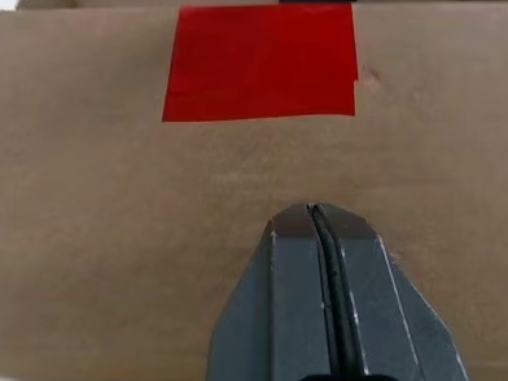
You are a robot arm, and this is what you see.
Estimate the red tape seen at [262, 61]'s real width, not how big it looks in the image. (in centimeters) 4.7 cm
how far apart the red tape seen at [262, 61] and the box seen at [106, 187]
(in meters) 0.049 m
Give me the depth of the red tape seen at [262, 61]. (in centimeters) 13.0 cm
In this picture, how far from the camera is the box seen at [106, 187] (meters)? 0.114 m
